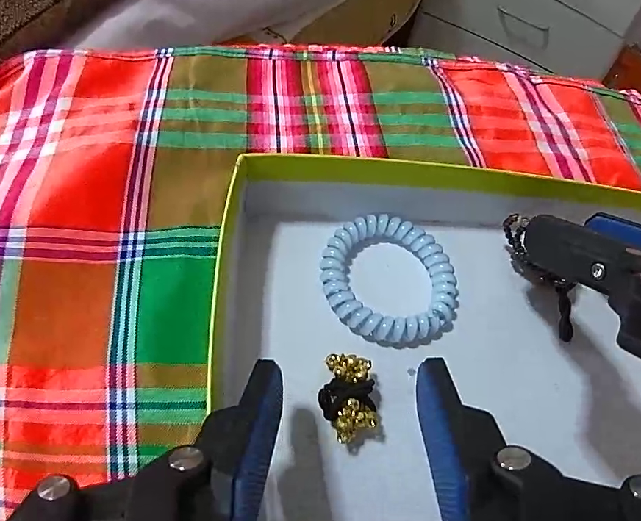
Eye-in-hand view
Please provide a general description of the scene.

A shallow box with a white interior and a yellow-green rim rests on a brightly coloured plaid cloth. Inside it are a pale blue coiled ring and a black band decorated with gold-coloured beads. Black gripper fingers with blue pads reach in from the bottom edge, and another black and blue gripper is visible at the right beside a dark beaded item.

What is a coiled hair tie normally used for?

Holding hair in place

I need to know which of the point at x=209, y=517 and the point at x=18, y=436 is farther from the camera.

the point at x=18, y=436

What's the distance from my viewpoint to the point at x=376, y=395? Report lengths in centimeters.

about 15.0cm

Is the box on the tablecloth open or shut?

Open

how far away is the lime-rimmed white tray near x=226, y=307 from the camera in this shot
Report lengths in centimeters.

about 13.9cm

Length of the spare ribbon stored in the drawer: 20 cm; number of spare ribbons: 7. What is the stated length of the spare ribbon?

The stated length of the spare ribbon is 20 cm.

